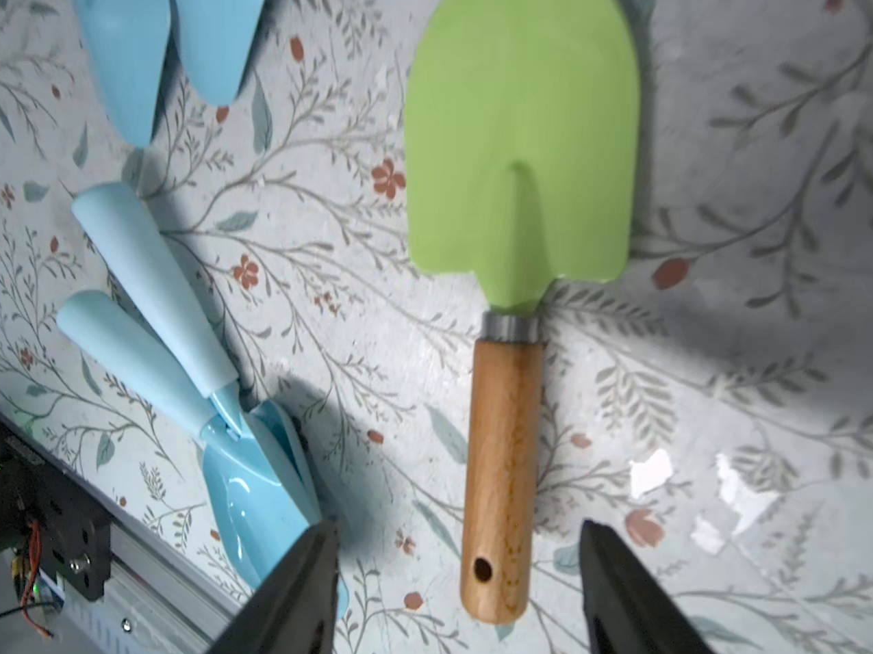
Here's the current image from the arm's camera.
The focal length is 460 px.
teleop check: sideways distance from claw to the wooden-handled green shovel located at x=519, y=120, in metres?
0.016 m right
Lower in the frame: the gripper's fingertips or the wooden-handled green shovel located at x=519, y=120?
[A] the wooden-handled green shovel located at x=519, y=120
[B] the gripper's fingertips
[B]
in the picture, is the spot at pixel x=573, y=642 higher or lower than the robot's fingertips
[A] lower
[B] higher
[A]
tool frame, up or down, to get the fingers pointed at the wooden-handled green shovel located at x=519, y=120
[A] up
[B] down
[A]
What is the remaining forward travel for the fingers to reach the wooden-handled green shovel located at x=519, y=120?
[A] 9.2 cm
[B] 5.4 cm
[A]
